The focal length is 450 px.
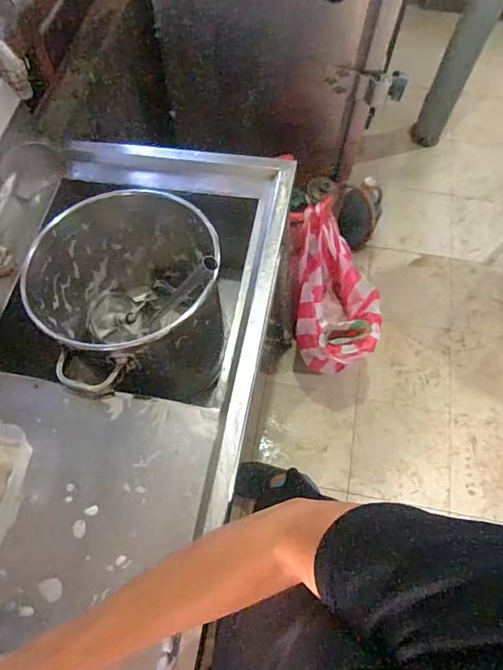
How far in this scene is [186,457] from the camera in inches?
24.14

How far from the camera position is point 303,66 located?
977 mm

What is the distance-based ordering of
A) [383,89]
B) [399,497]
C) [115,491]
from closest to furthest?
1. [115,491]
2. [383,89]
3. [399,497]

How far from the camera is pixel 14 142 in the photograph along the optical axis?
0.783 m

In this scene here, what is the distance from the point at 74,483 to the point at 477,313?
4.601 ft

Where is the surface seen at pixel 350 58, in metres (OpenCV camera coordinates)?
(0.203, -0.567, 0.921)

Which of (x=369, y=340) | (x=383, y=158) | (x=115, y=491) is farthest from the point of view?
(x=383, y=158)

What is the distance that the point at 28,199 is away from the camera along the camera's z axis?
800mm

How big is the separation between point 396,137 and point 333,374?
1116 millimetres

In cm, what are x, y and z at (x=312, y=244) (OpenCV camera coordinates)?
(14.9, -22.1, 109.8)

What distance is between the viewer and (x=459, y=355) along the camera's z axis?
1.474 metres

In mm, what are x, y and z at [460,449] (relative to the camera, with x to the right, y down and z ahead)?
(626, 342, 1346)

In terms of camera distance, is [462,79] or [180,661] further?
[462,79]

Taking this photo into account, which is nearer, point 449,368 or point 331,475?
point 331,475

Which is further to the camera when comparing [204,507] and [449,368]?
[449,368]

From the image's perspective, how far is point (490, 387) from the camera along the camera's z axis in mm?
1434

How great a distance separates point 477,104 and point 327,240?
124.8cm

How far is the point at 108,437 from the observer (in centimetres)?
64.1

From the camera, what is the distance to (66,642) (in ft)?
1.070

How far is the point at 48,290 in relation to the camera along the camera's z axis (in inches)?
29.65

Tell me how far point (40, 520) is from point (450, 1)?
181.1 cm

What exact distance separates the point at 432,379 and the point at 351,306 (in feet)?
1.453

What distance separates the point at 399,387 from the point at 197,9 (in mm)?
1131
